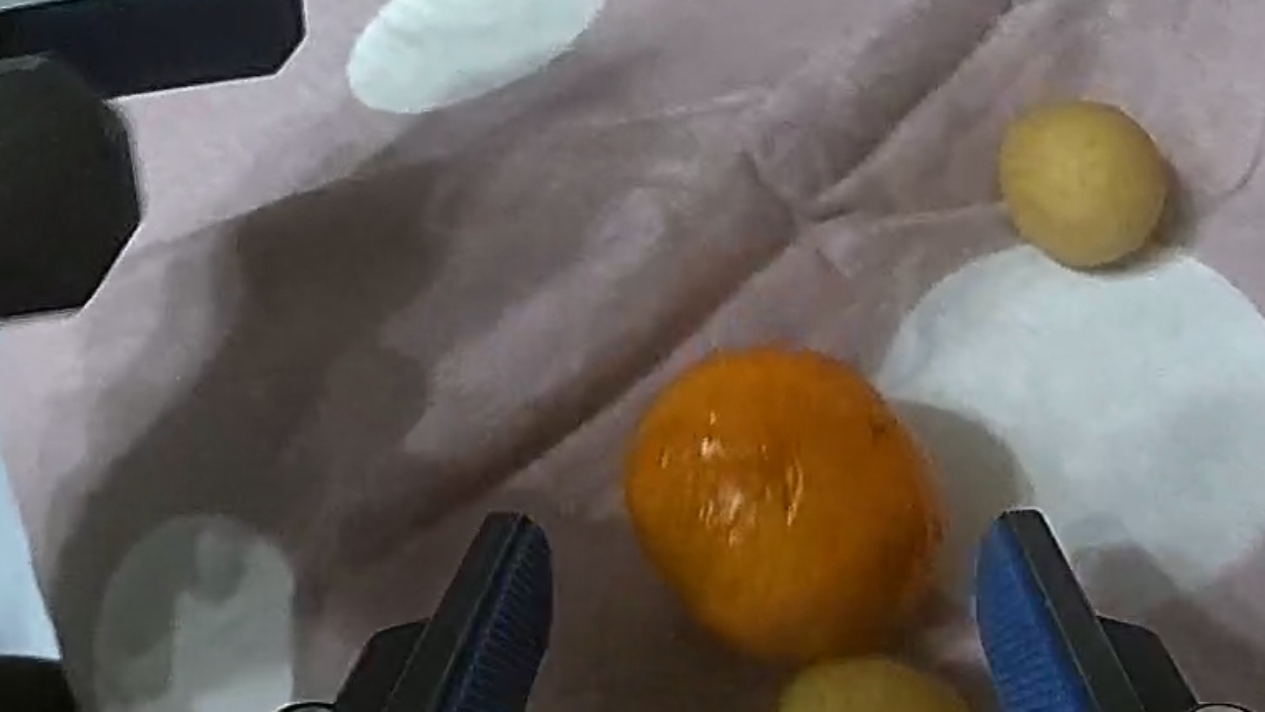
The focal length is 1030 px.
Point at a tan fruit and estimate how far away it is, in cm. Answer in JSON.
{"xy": [1084, 180], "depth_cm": 15.8}
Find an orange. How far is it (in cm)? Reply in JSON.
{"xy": [779, 495], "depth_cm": 11.8}
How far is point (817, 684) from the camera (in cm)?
12.1
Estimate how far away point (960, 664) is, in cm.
13.8
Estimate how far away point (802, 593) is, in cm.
11.8
